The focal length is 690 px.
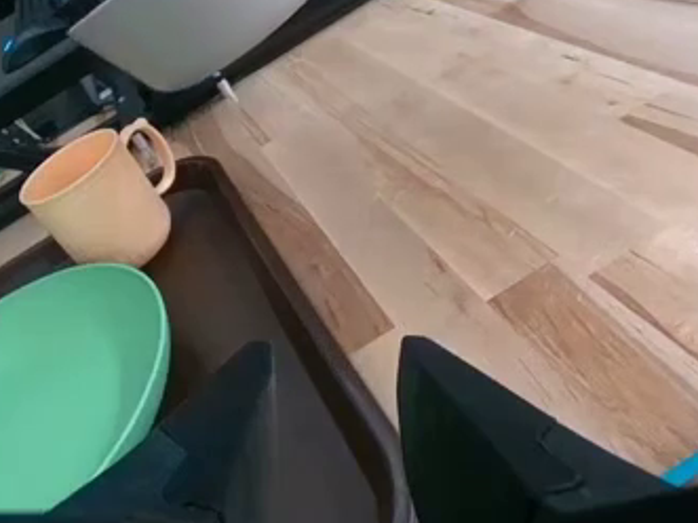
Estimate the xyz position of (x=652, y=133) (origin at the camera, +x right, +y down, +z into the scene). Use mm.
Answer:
(168, -72, 402)

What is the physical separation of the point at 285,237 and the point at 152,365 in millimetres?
139

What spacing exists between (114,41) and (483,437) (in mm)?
340

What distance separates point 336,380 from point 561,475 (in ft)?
0.896

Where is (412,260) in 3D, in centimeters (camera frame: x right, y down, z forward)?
(3.5, -0.1, 40.4)

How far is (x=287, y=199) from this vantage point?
20.07 inches

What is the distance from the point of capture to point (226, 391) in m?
0.083

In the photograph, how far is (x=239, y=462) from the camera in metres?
0.067

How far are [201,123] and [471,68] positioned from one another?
0.288 meters

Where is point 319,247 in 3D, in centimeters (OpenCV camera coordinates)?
(-2.1, -0.9, 44.9)

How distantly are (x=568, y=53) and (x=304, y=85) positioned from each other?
0.821ft

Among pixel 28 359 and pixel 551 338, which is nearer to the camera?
pixel 551 338

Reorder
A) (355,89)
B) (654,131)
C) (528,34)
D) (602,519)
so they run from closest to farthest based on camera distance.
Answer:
(602,519), (654,131), (528,34), (355,89)

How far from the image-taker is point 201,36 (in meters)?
0.349

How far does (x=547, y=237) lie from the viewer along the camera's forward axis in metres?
0.374

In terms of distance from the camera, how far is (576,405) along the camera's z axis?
297mm

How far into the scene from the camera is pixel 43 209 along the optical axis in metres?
0.461

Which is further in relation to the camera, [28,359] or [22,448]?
[28,359]

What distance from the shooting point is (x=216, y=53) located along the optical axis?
0.361 meters

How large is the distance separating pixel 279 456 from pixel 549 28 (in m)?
0.390

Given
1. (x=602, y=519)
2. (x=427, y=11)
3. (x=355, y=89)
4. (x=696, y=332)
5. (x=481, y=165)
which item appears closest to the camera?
(x=602, y=519)

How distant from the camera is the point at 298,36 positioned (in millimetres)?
747

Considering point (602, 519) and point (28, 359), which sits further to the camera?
point (28, 359)
